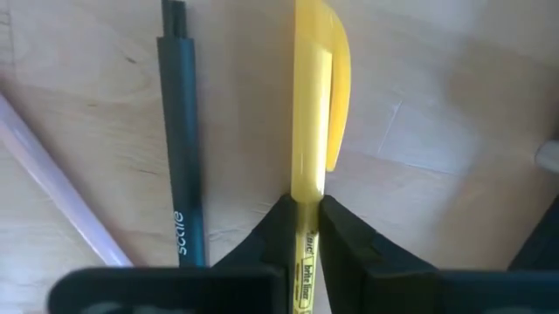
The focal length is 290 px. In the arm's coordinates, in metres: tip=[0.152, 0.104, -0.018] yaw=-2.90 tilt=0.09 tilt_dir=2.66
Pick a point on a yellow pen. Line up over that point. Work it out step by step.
Yellow pen: at (313, 131)
Spot straight below the gripper: (306, 204)
Gap right in the image ≈ -0.001 m
Gap up in the image ≈ 0.033 m
Image right, in the arm's axes = (cos(yaw), sin(yaw)) = (cos(-2.90), sin(-2.90)) = (-0.971, -0.239)
Image up, in the arm's axes = (-sin(yaw), cos(yaw)) = (0.239, -0.971)
Move = gap right × image right + gap up × image up = -0.001 × (-0.971, -0.239) + 0.033 × (0.239, -0.971) = (0.009, -0.032) m
New position = tip + move = (0.152, 0.104) + (0.009, -0.032) = (0.161, 0.072) m
Length of the move = √(0.009² + (-0.032)²) = 0.033 m
Already lined up (within 0.02 m)? 0.033 ≥ 0.02, so no
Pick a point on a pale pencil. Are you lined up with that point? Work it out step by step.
Pale pencil: at (61, 183)
Spot straight below the gripper: (306, 204)
Gap right in the image ≈ -0.084 m
Gap up in the image ≈ 0.014 m
Image right, in the arm's axes = (cos(yaw), sin(yaw)) = (cos(-2.90), sin(-2.90)) = (-0.971, -0.239)
Image up, in the arm's axes = (-sin(yaw), cos(yaw)) = (0.239, -0.971)
Move = gap right × image right + gap up × image up = -0.084 × (-0.971, -0.239) + 0.014 × (0.239, -0.971) = (0.085, 0.006) m
New position = tip + move = (0.152, 0.104) + (0.085, 0.006) = (0.237, 0.110) m
Length of the move = √(0.085² + 0.006²) = 0.085 m
Lined up (within 0.02 m)? 0.085 ≥ 0.02, so no
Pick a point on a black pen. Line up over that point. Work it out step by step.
Black pen: at (182, 139)
Spot straight below the gripper: (306, 204)
Gap right in the image ≈ -0.041 m
Gap up in the image ≈ 0.031 m
Image right, in the arm's axes = (cos(yaw), sin(yaw)) = (cos(-2.90), sin(-2.90)) = (-0.971, -0.239)
Image up, in the arm's axes = (-sin(yaw), cos(yaw)) = (0.239, -0.971)
Move = gap right × image right + gap up × image up = -0.041 × (-0.971, -0.239) + 0.031 × (0.239, -0.971) = (0.047, -0.020) m
New position = tip + move = (0.152, 0.104) + (0.047, -0.020) = (0.199, 0.084) m
Length of the move = √(0.047² + (-0.020)²) = 0.051 m
Already lined up (within 0.02 m)? 0.051 ≥ 0.02, so no
